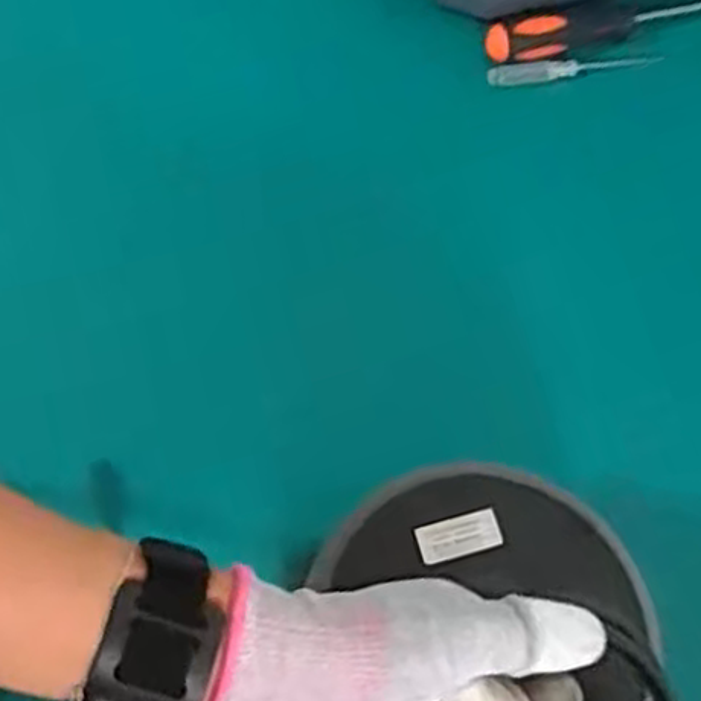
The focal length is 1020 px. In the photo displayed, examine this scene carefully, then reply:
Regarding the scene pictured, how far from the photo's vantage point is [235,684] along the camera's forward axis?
32.4 cm

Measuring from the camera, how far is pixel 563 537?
459 mm

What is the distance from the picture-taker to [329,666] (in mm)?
333

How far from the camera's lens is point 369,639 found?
34.0 centimetres

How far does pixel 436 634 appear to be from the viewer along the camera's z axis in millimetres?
343

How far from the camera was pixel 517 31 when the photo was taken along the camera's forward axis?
2.016 ft

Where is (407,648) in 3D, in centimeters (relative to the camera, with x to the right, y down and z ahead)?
(1.7, 9.4, 34.0)

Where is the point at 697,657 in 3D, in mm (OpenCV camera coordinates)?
(202, 179, 649)

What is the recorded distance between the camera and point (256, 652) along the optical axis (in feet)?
1.07

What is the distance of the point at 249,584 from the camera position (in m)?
0.34

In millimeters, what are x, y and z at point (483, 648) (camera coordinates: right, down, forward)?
(42, 96, 348)

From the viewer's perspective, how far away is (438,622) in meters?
0.35
